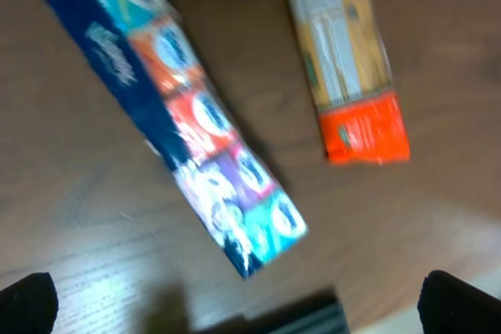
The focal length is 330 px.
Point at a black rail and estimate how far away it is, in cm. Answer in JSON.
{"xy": [296, 329], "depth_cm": 34.1}
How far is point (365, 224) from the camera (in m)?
0.36
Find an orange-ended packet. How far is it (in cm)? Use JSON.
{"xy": [347, 76], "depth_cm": 30.0}
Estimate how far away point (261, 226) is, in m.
0.27
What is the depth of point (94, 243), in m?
0.30
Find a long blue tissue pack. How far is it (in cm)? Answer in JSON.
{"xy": [189, 120], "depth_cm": 24.3}
